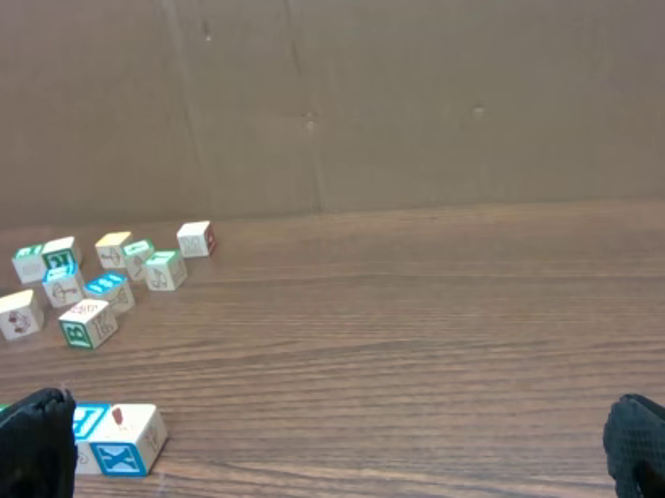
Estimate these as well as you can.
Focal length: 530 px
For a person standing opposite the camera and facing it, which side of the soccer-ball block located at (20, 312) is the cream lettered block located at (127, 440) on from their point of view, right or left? Left
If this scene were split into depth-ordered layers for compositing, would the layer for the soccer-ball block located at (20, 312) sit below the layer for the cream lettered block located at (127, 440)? Yes
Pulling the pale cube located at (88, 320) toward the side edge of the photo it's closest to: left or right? Left
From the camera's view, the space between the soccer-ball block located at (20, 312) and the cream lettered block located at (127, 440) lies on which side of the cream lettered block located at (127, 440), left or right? Left
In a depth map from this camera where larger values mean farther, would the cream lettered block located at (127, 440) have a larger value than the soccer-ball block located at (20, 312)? No
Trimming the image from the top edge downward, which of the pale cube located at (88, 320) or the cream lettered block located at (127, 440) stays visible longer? The cream lettered block
